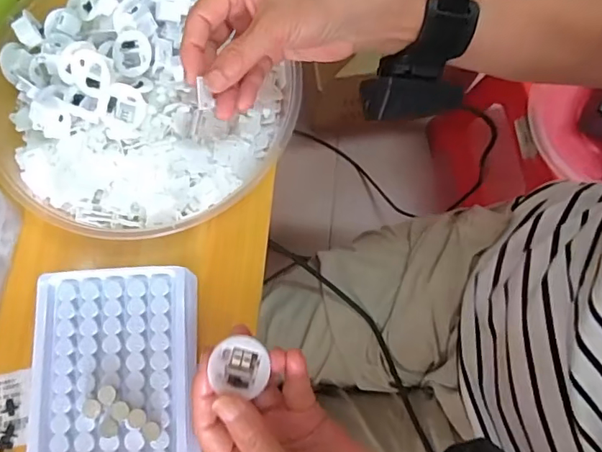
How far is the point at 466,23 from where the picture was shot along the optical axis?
0.32 metres

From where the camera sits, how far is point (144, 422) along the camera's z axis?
0.948 ft

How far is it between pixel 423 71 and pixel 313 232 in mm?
549

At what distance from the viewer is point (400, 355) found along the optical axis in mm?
457

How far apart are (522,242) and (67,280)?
33.6cm

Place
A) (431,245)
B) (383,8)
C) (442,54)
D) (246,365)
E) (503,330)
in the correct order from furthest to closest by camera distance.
1. (431,245)
2. (503,330)
3. (442,54)
4. (383,8)
5. (246,365)

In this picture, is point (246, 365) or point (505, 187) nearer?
point (246, 365)

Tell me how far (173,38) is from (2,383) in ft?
0.92

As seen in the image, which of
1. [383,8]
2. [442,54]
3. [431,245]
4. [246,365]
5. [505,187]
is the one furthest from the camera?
[505,187]

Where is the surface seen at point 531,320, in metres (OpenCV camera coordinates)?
(0.161, 0.067, 0.366)

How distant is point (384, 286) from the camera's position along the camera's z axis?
0.46m

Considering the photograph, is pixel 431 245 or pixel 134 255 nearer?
pixel 134 255

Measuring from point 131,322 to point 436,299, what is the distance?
10.18 inches

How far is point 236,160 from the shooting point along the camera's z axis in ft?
1.17

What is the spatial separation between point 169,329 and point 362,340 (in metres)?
0.21

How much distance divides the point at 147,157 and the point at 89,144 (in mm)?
45

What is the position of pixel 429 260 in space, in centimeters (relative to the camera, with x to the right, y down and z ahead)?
(11.0, 3.0, 44.3)

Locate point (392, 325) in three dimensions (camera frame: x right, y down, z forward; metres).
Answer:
(0.081, 0.090, 0.456)

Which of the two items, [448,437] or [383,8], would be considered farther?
[448,437]

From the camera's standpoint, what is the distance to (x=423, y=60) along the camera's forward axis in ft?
1.11

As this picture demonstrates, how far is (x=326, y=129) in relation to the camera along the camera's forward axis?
929 mm

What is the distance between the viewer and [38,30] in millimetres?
372

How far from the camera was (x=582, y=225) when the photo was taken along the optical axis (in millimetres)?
376
